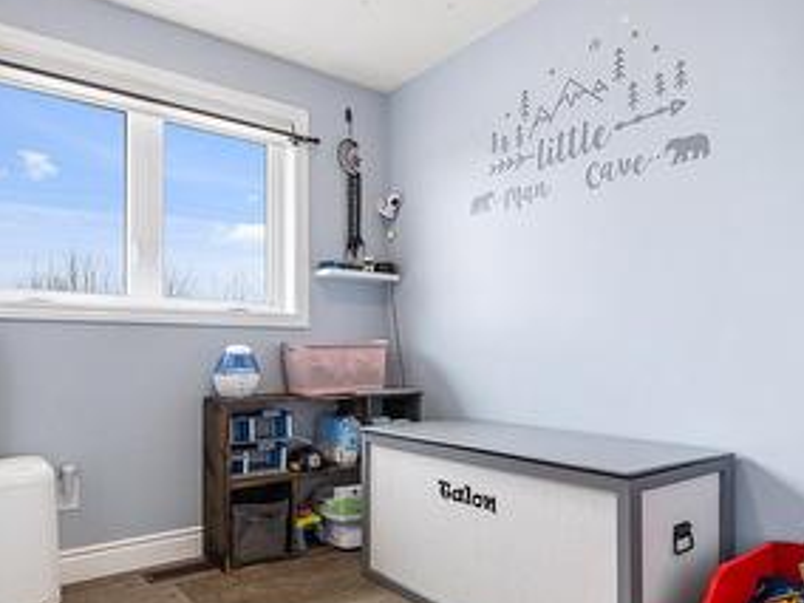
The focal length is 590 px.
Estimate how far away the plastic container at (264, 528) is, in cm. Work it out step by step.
Edges: (262, 501), (262, 561)
Physical size ≈ 28.0 cm
Apparent size = 561 − 501 = 60 px
Depth = focal length × physical size / apparent size = 590 × 28.0 / 60 = 275.3 cm
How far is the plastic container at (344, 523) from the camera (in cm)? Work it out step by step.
Edges: (341, 487), (341, 550)
Physical size ≈ 31.9 cm
Apparent size = 550 − 487 = 63 px
Depth = focal length × physical size / apparent size = 590 × 31.9 / 63 = 298.7 cm
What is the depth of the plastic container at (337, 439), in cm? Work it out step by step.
Edges: (339, 412), (339, 467)
Physical size ≈ 28.7 cm
Apparent size = 467 − 412 = 55 px
Depth = focal length × physical size / apparent size = 590 × 28.7 / 55 = 307.9 cm
